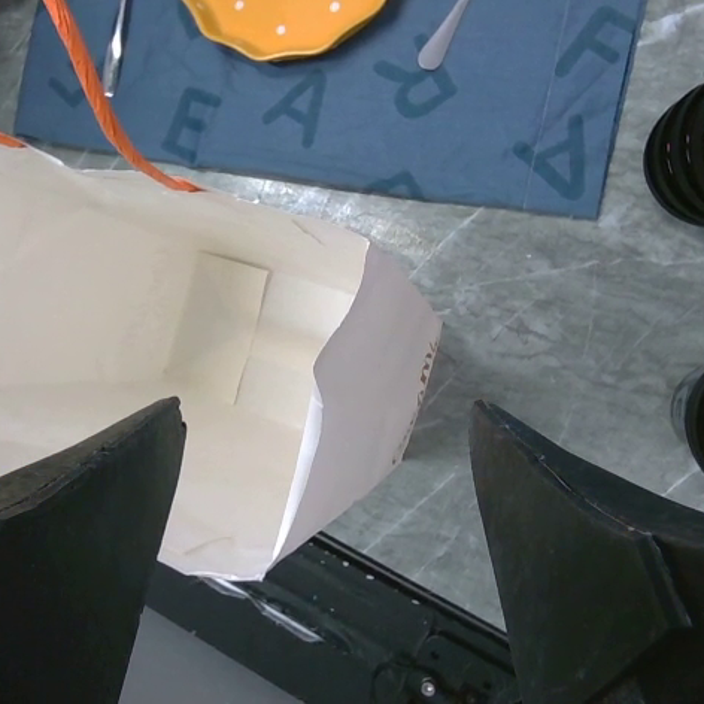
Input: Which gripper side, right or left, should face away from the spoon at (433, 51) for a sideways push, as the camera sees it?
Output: left
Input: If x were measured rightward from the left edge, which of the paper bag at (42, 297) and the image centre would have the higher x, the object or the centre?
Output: the centre
